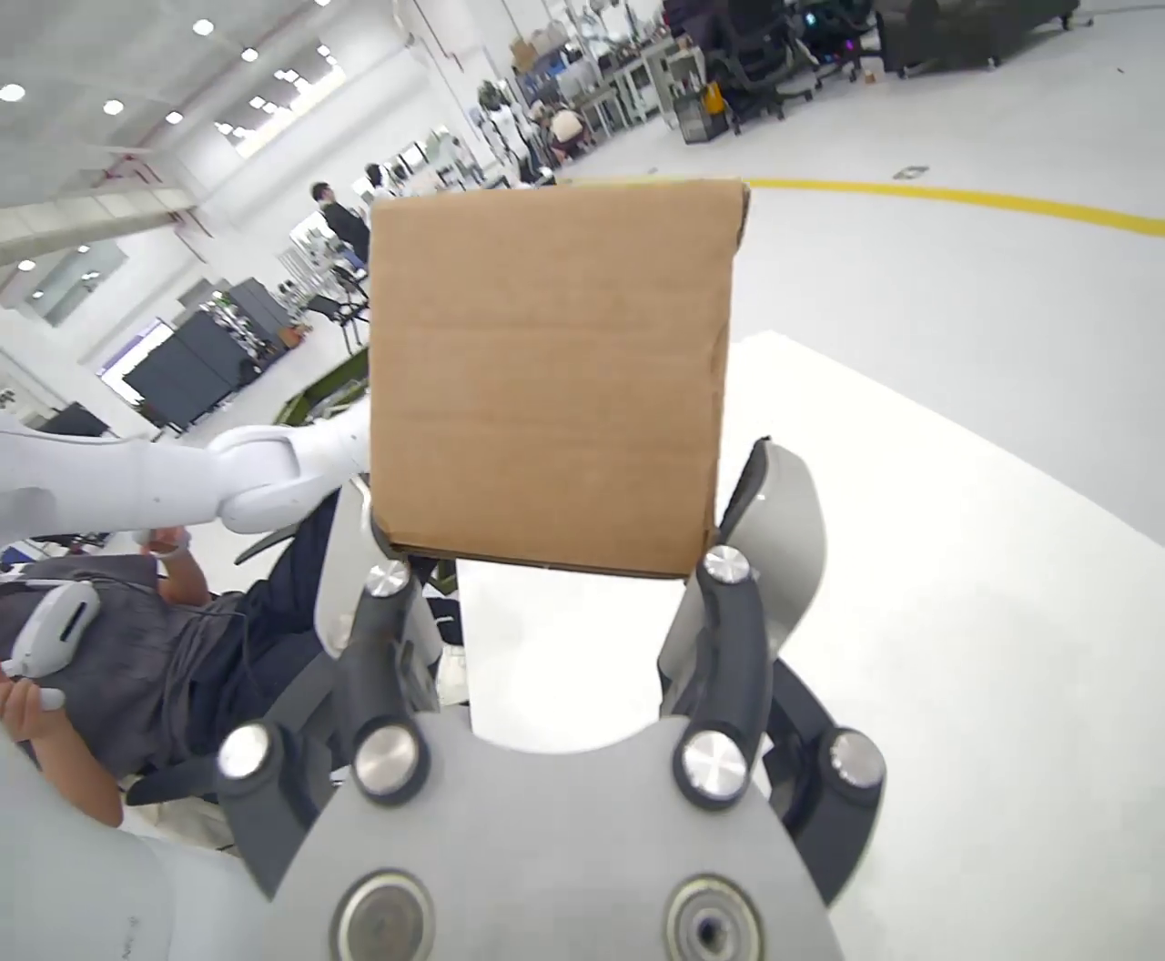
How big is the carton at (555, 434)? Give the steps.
True span: about 8.2 cm
Opposite edges: (553, 568), (561, 187)
Apparent span = sqrt((561 - 553)^2 + (568 - 187)^2) = 381 px
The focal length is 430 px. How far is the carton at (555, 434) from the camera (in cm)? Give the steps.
Distance from the camera = focal length * true span / apparent span = 430 * 8.2 / 381 = 9.3 cm
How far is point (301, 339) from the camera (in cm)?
470.8
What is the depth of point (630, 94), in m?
4.294
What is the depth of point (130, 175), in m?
5.247
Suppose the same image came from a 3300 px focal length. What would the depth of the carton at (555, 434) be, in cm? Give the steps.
Distance from the camera = focal length * true span / apparent span = 3300 * 8.2 / 381 = 71.0 cm
